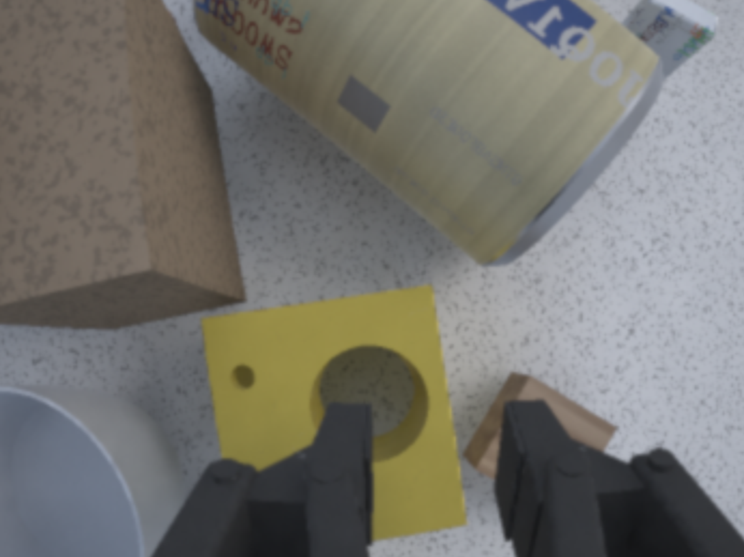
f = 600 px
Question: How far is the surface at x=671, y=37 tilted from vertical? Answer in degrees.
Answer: 0

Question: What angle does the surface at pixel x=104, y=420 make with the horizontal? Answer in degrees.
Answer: 87

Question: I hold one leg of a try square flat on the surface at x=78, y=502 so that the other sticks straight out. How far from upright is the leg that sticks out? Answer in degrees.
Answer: 0

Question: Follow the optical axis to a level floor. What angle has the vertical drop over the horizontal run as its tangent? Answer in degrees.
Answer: 84

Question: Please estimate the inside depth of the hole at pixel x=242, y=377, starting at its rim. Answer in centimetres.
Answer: 0.6

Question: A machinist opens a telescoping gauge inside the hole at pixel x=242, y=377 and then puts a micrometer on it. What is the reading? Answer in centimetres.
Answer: 0.6

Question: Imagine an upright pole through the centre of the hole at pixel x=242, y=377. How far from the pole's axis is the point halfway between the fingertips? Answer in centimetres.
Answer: 4.4

